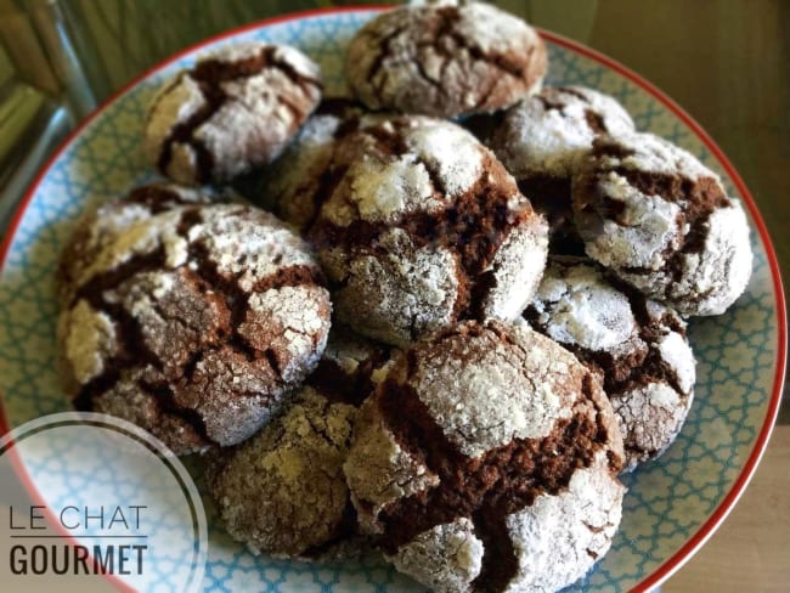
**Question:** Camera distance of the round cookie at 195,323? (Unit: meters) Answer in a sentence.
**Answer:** From where the picture was taken, the round cookie at 195,323 is about 0.255 meters away.

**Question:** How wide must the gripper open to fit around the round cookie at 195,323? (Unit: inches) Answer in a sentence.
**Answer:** The span of the round cookie at 195,323 from edge to edge is 2.4 inches.

